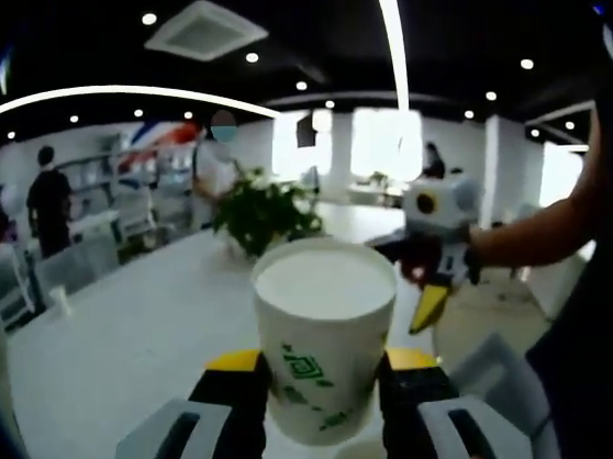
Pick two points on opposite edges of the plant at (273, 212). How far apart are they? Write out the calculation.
Physical size ≈ 30.4 cm
Opposite edges: (244, 252), (295, 184)
Size in pixels = √((295 − 244)² + (252 − 184)²) = 85 px
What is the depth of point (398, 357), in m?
0.09
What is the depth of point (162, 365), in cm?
36.9
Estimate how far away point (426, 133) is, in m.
4.35
